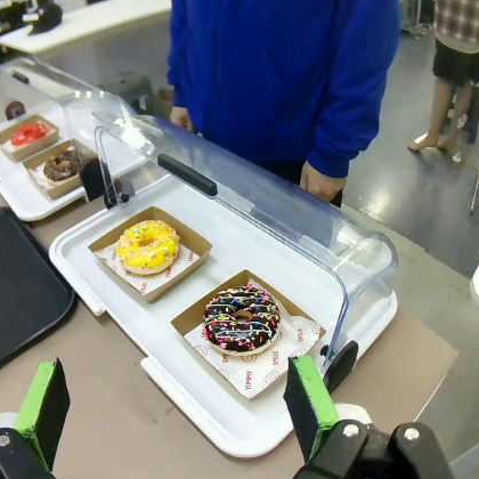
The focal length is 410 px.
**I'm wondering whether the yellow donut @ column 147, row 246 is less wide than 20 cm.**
Yes.

